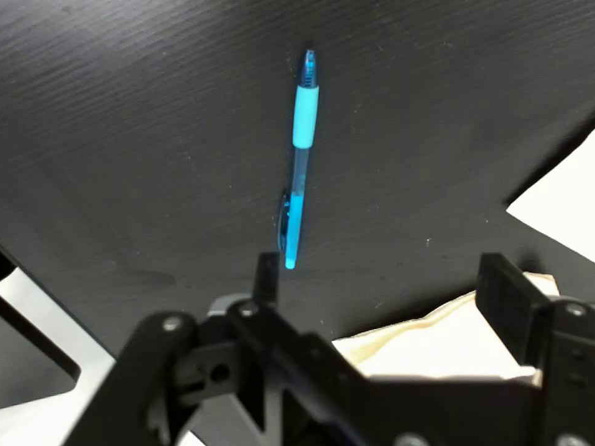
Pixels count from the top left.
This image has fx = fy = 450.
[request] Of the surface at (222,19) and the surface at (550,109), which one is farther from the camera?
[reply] The surface at (550,109), it's more distant.
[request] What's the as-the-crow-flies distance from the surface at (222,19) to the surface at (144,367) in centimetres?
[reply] Approximately 16.7cm.
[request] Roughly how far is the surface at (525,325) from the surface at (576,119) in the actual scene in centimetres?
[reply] I get 16.6cm.
